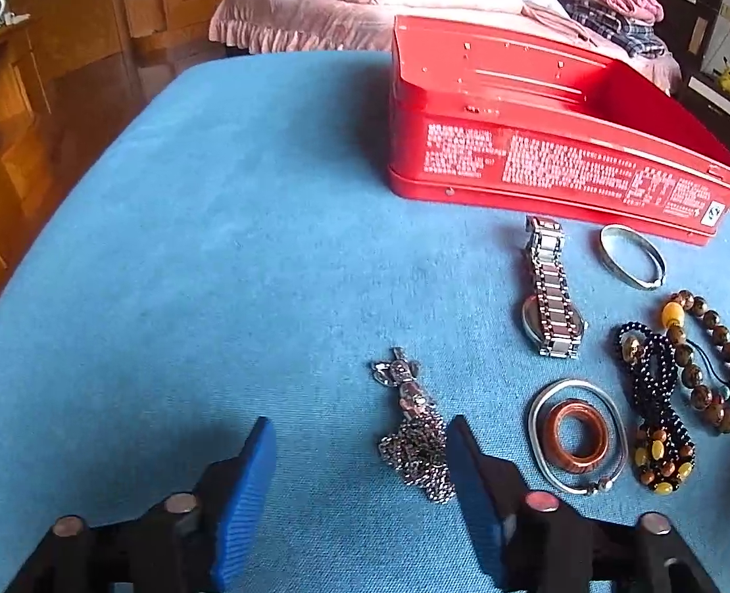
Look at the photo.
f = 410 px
### Kindly provide the distance between the metal watch seen at (x=547, y=293) and the blue-covered table seen at (x=228, y=235).
Options: 4.5 centimetres | 16.0 centimetres | 8.5 centimetres
16.0 centimetres

### Is point (x=289, y=311) nearer to the camera than the blue-covered table seen at (x=228, y=235), or the other way round?
Options: the blue-covered table seen at (x=228, y=235) | point (x=289, y=311)
point (x=289, y=311)

### Tell me by how much point (x=224, y=0) is farther from the camera than point (x=340, y=262).
Options: 511.5 centimetres | 152.0 centimetres | 227.8 centimetres | 341.3 centimetres
152.0 centimetres

### Checking: how far is point (x=372, y=377) from point (x=289, y=311)?
Options: 4.7 centimetres | 2.4 centimetres
4.7 centimetres

### Measure point (x=340, y=262) to point (x=224, y=0), straight line.
Options: 452.9 centimetres | 237.1 centimetres | 865.1 centimetres
237.1 centimetres

### What's the range from the camera to the metal watch seen at (x=547, y=293)?
Options: 17.0 centimetres | 9.7 centimetres
17.0 centimetres

### Please tell me the depth of point (x=599, y=385) as seen from the camera.
Options: 14.9 centimetres | 25.3 centimetres
14.9 centimetres

